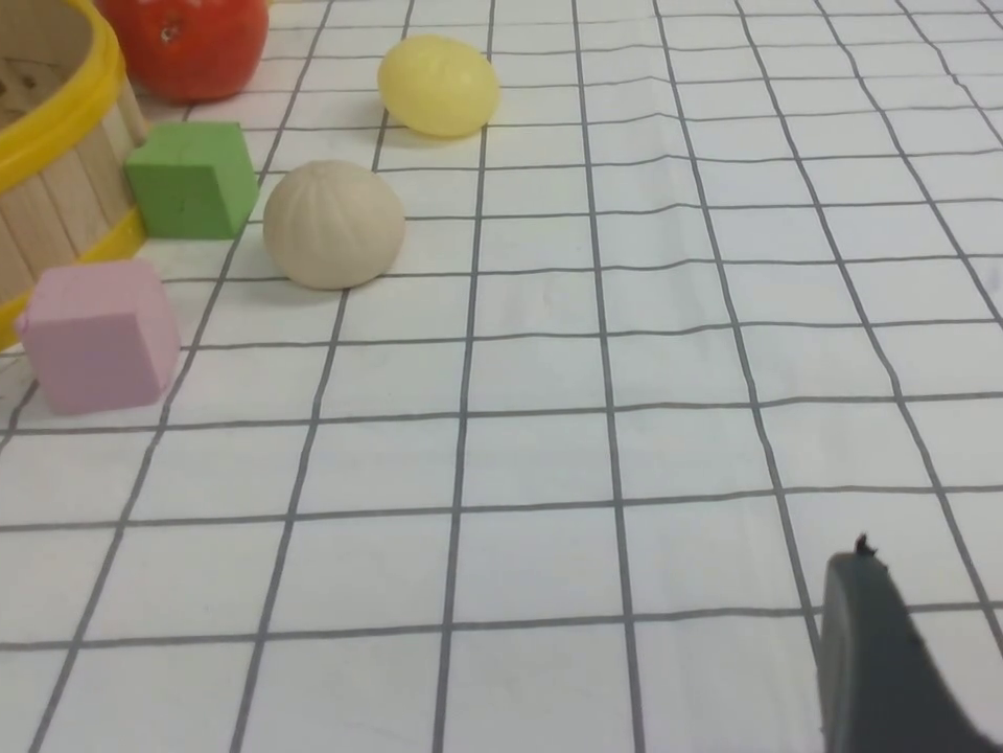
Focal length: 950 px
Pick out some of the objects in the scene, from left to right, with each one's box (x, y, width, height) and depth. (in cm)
- pink cube: [15, 259, 165, 155], 29.3 cm
- red ball: [98, 0, 172, 104], 43.7 cm
- green cube: [124, 122, 135, 116], 36.7 cm
- beige ball: [263, 161, 142, 129], 34.1 cm
- yellow ball: [377, 35, 122, 103], 42.6 cm

